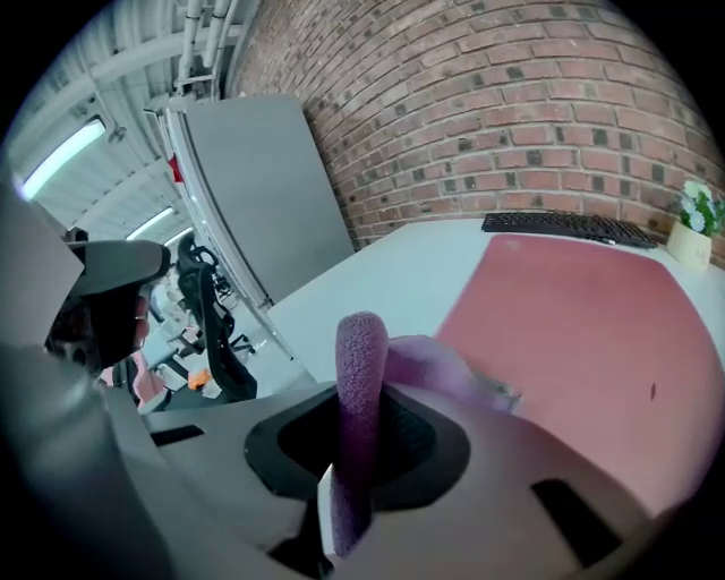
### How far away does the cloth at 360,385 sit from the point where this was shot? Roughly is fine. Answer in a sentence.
The cloth at 360,385 sits about 83mm away.

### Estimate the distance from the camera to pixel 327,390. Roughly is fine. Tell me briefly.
Roughly 86mm from the viewpoint.

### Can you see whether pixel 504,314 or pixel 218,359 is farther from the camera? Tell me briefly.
pixel 218,359

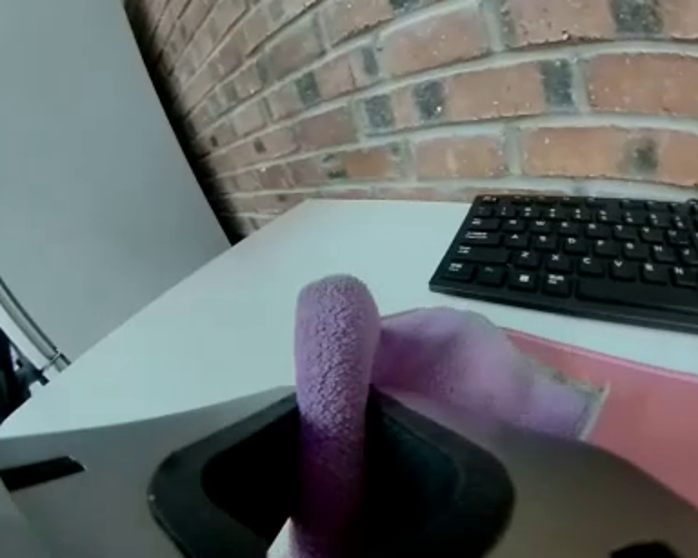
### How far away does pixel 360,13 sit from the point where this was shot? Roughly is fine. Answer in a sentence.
Pixel 360,13 sits about 211mm away.

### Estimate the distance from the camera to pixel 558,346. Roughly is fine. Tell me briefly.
Roughly 125mm from the viewpoint.

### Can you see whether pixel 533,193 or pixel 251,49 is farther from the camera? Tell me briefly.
pixel 251,49

